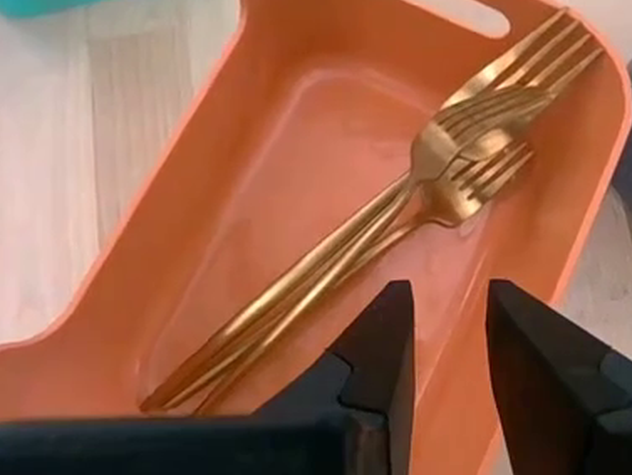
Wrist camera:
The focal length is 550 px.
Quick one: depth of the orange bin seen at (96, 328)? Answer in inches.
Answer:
It's about 8.2 in away.
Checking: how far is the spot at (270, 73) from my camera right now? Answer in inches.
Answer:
It's about 9.4 in away.
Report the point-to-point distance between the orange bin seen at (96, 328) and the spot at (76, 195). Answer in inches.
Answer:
That's roughly 3.0 in.
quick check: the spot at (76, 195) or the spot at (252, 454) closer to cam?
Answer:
The spot at (252, 454) is the nearer one.
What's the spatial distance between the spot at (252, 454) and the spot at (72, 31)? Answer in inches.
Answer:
Straight line: 11.3 in.
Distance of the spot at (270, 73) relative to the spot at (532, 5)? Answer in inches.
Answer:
4.5 in
